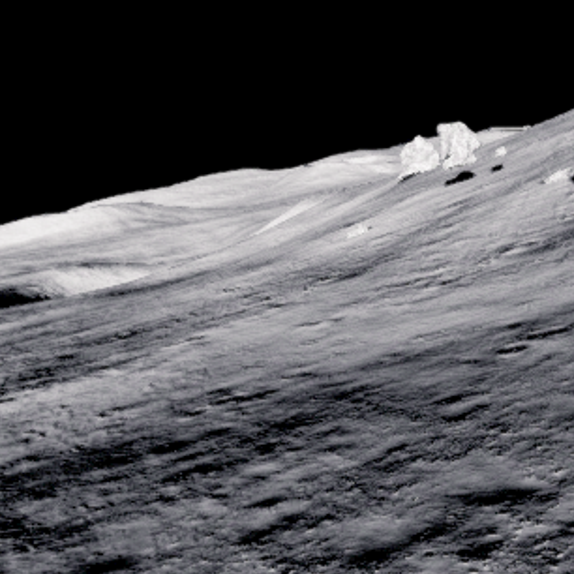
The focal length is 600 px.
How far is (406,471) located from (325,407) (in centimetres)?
473

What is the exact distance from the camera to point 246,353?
76.9 ft

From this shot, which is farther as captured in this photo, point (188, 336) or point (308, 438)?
point (188, 336)

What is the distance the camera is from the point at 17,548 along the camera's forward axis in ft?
37.8

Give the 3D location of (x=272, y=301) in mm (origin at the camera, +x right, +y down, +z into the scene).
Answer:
(-557, 824, 34715)

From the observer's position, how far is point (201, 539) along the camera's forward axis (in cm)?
938

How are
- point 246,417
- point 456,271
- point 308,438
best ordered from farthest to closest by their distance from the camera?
point 456,271
point 246,417
point 308,438

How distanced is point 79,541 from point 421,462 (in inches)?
234

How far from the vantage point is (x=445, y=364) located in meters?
13.9

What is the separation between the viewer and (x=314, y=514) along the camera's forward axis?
29.1 feet

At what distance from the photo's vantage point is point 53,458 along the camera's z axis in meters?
17.1

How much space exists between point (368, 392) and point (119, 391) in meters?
12.8

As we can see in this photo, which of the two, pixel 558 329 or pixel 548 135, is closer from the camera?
pixel 558 329

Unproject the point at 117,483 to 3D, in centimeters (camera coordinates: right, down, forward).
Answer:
(-340, 411, 1340)

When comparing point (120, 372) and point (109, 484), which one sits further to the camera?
point (120, 372)

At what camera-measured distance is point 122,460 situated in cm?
1492

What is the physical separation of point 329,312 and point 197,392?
8532 millimetres

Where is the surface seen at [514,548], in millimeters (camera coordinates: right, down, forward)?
(2560, 2952, 6343)

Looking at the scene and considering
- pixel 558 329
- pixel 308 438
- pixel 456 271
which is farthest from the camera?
pixel 456 271

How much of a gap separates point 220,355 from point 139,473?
11.2m

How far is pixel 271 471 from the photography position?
11177 millimetres

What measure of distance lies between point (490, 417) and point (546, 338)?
4.09 m

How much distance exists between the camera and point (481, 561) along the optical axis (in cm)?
635
